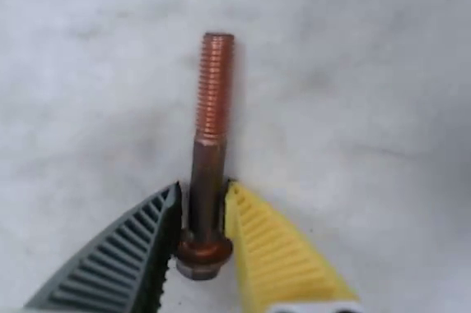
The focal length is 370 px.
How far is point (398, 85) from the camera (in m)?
0.11
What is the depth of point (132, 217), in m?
0.11
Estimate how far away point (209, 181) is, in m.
0.12
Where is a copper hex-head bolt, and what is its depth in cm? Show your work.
Location: (204, 250)
Edges: (201, 279), (230, 34)
Size in the image = sqrt((230 - 201)^2 + (279 - 34)^2) = 247 px
Real size ≈ 8.0 cm
Distance = focal length * real size / size in the image = 370 * 8.0 / 247 = 12.0 cm
